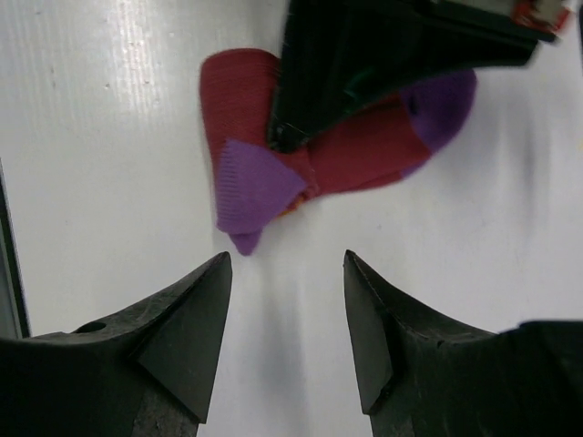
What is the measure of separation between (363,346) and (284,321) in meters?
0.148

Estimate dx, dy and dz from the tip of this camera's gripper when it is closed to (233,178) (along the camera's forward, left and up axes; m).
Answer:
(0.034, 0.023, 0.041)

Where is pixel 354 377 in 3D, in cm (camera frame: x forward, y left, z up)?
(25.9, -4.7, -11.1)

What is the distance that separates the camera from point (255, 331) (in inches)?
9.56

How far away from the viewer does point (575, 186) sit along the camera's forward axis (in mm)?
257

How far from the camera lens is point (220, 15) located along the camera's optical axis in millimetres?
207

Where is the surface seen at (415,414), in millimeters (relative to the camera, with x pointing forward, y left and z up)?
(64, -23, -34)

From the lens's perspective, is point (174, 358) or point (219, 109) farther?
point (219, 109)

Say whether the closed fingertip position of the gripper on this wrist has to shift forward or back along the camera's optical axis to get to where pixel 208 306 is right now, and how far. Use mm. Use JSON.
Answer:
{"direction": "back", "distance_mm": 36}

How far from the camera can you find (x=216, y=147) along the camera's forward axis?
0.631 feet

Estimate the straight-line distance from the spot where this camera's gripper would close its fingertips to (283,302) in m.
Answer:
0.099

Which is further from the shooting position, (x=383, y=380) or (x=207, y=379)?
(x=207, y=379)

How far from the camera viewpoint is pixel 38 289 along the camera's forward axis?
0.717ft

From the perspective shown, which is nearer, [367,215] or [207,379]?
[207,379]

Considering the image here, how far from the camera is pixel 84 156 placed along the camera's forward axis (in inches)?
8.23

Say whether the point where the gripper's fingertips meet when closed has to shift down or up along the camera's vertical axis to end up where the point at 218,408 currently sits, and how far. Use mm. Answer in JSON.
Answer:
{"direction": "down", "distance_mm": 106}

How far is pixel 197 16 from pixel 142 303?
0.180 metres

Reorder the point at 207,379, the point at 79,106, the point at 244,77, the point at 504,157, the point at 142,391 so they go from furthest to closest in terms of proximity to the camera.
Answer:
the point at 504,157
the point at 79,106
the point at 244,77
the point at 207,379
the point at 142,391

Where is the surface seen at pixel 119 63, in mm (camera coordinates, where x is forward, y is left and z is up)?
(203, 97, 92)

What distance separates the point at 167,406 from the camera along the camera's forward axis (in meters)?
0.080

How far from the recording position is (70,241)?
21.6 centimetres

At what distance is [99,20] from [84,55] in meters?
0.021

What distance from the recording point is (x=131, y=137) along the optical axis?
0.211 metres

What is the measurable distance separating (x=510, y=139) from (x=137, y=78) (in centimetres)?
24.7

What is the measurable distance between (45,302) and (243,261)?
0.402 ft

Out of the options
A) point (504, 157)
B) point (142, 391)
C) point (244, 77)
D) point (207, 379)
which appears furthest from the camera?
point (504, 157)

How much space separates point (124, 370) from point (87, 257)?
7.26 inches
